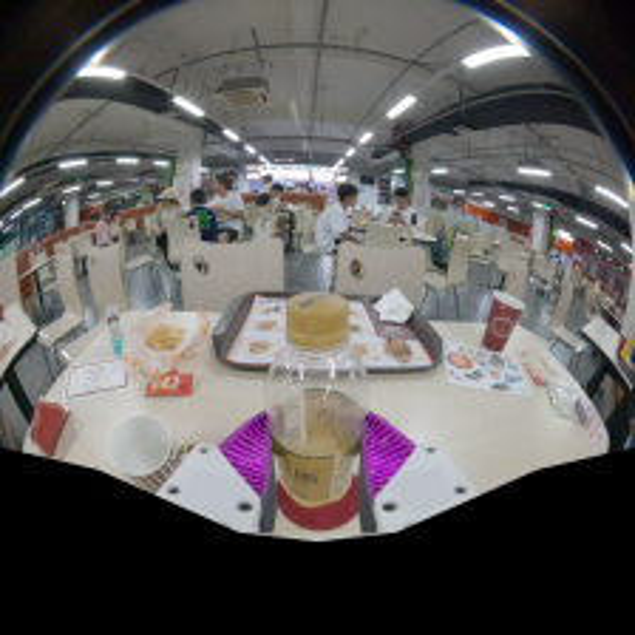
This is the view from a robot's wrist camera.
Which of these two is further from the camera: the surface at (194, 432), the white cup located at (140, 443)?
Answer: the surface at (194, 432)
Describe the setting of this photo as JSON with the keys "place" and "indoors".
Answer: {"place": "cafeteria or fast-food dining area", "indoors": true}
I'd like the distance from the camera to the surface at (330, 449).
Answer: 100 millimeters
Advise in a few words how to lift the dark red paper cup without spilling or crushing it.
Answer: Grip its sides gently, keep it upright.
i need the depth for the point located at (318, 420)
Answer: 95 millimeters
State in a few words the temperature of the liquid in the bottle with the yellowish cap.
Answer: Can't tell from a photo.
